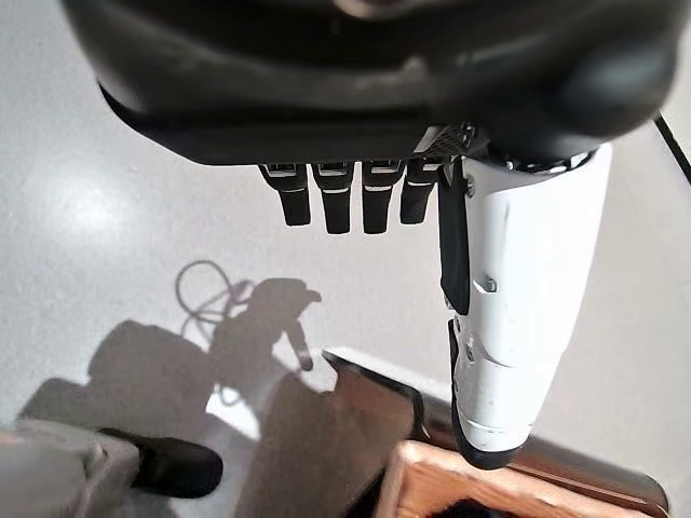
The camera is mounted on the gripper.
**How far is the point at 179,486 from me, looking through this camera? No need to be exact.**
About 16in

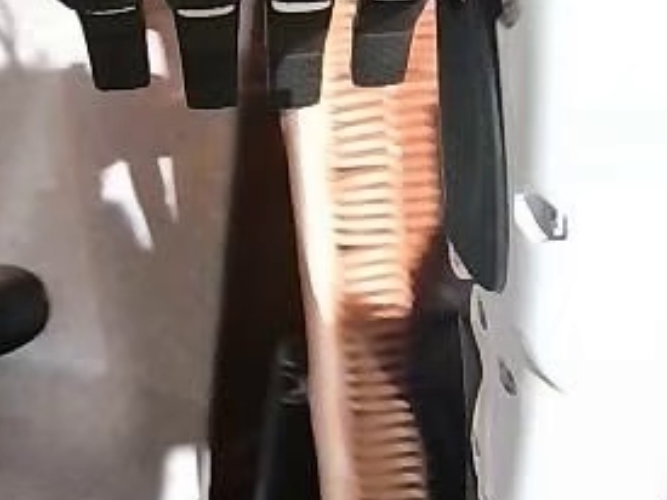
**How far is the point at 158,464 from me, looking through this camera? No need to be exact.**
About 22in

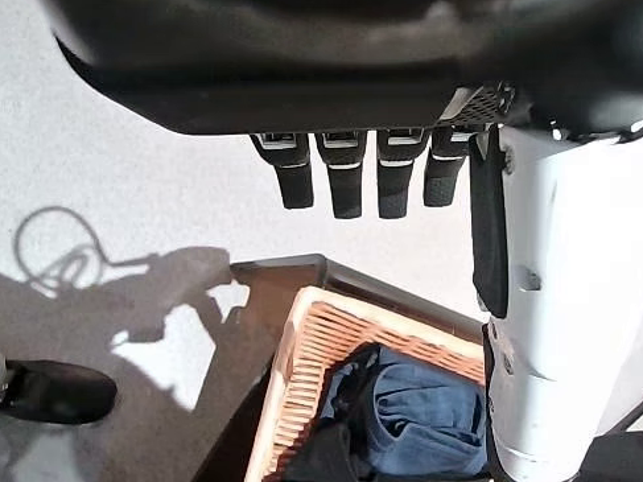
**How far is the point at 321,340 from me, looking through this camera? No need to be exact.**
About 12in

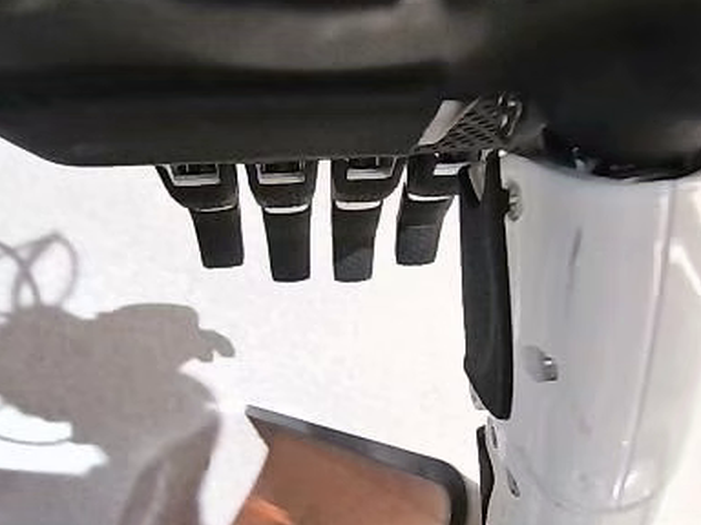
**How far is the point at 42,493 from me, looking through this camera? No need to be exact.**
About 16in

